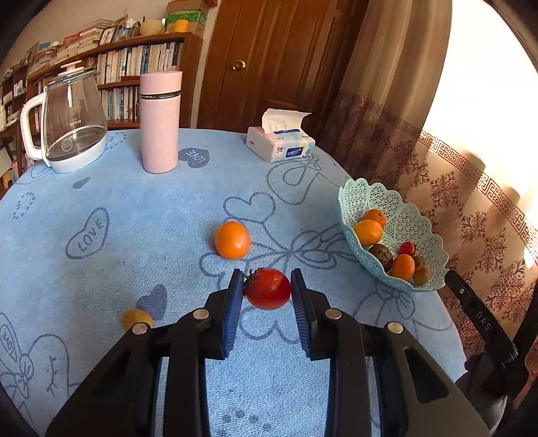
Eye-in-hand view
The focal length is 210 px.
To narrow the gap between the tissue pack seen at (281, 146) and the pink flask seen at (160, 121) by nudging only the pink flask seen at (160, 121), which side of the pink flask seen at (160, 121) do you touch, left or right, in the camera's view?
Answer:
Left.
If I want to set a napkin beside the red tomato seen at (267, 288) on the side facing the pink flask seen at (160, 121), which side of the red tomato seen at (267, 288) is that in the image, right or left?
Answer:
Left.
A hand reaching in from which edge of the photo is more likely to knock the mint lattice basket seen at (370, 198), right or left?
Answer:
Right.
